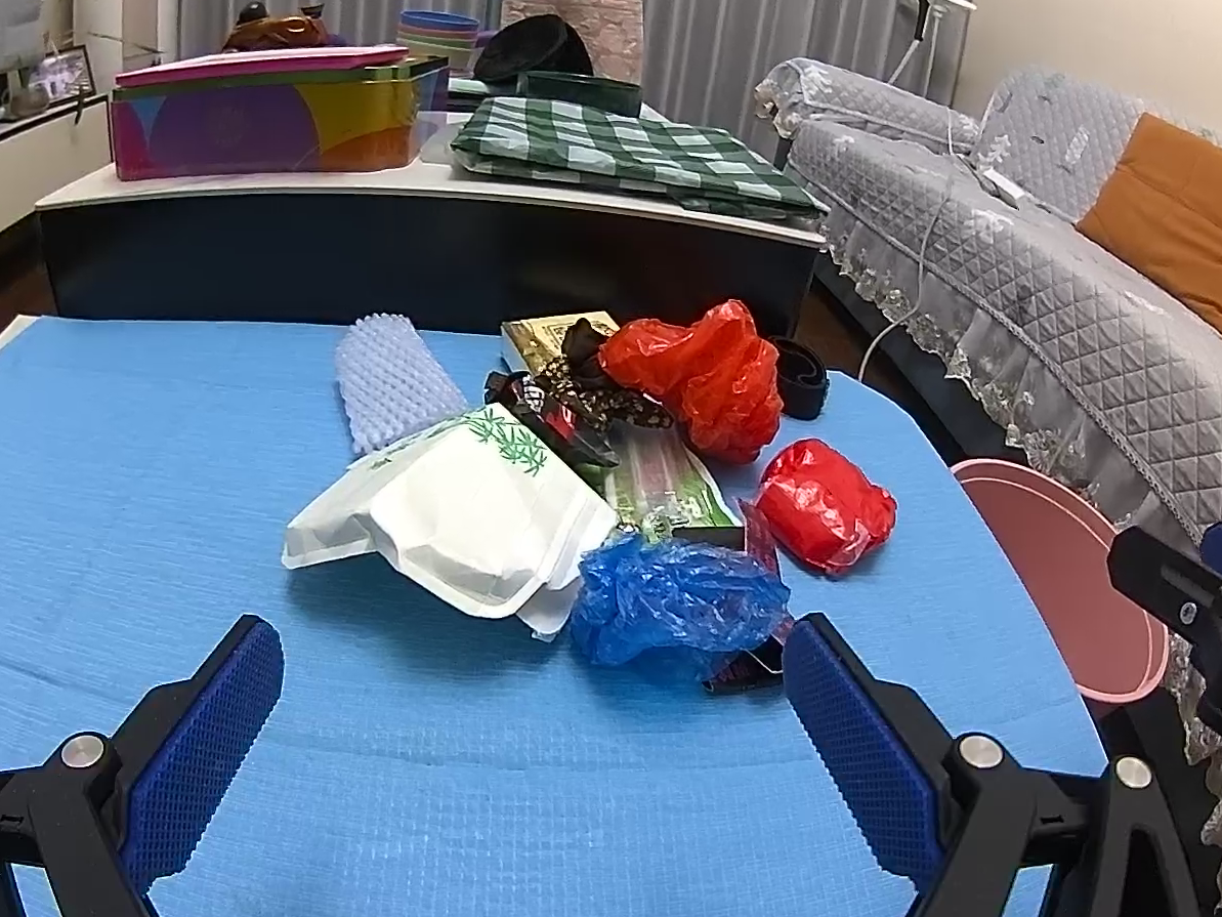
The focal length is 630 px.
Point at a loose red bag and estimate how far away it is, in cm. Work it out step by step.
Pixel: (700, 378)
Edge pixels: (650, 319), (777, 426)
Size in the image = sqrt((777 - 650)**2 + (426 - 319)**2) = 166 px
Real size ~ 8.3 cm
Distance = focal length * real size / size in the image = 630 * 8.3 / 166 = 31.5 cm
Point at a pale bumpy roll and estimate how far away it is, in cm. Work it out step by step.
Pixel: (392, 388)
Edge pixels: (340, 397), (433, 356)
Size in the image = sqrt((433 - 340)**2 + (397 - 356)**2) = 102 px
Real size ~ 5.5 cm
Distance = focal length * real size / size in the image = 630 * 5.5 / 102 = 34.0 cm
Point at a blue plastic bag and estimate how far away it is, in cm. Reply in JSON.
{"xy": [674, 599], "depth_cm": 19.5}
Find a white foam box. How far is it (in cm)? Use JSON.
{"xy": [464, 511], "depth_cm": 21.7}
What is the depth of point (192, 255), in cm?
38.1
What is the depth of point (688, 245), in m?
0.386
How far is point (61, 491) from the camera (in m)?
0.259
